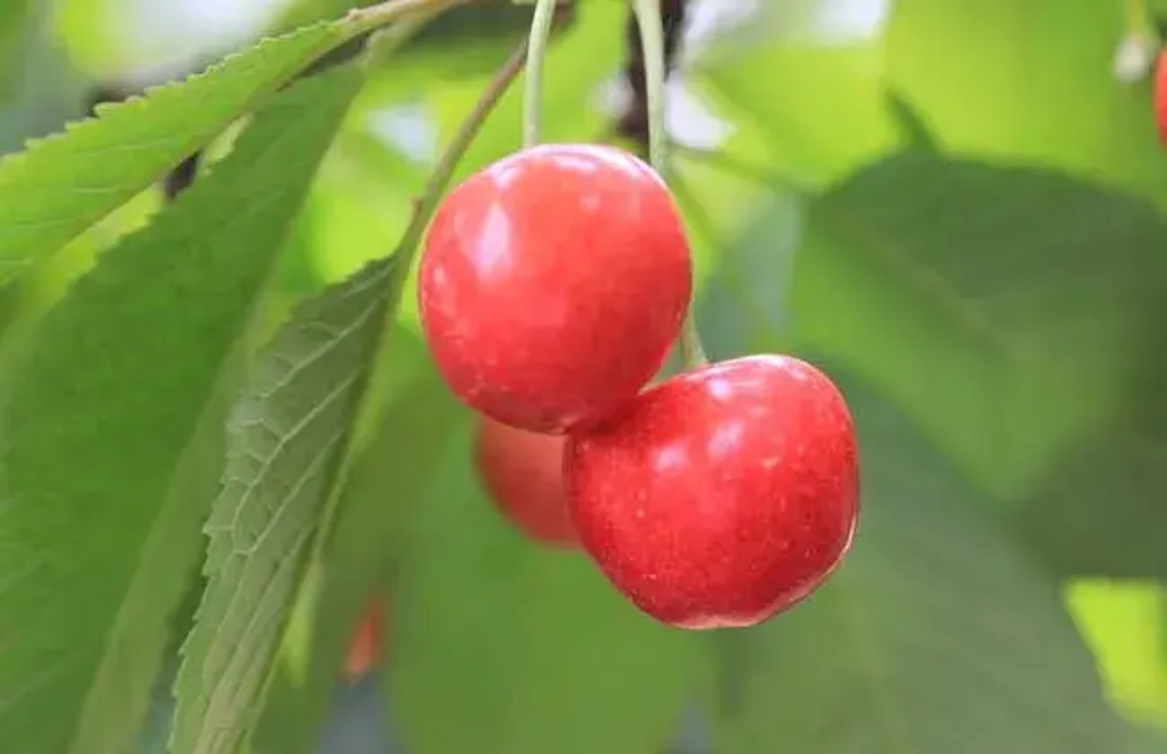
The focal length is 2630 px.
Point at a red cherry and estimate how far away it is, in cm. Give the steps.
Pixel: (720, 492)
Edge pixels: (587, 550), (853, 431)
Size in pixels = sqrt((853 - 587)^2 + (550 - 431)^2) = 291 px
True size: about 2.3 cm
Distance = focal length * true size / size in pixels = 2630 * 2.3 / 291 = 20.8 cm
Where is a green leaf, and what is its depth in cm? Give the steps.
Pixel: (275, 499)
Edge pixels: (193, 751), (368, 266)
Size in pixels = sqrt((368 - 193)^2 + (751 - 266)^2) = 516 px
True size: about 4.4 cm
Distance = focal length * true size / size in pixels = 2630 * 4.4 / 516 = 22.4 cm
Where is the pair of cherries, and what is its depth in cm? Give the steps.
Pixel: (587, 363)
Edge pixels: (469, 180), (803, 596)
Size in pixels = sqrt((803 - 469)^2 + (596 - 180)^2) = 533 px
True size: about 4.2 cm
Distance = focal length * true size / size in pixels = 2630 * 4.2 / 533 = 20.7 cm
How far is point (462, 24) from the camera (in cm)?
31.6
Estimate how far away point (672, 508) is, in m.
0.21
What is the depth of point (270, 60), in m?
0.23
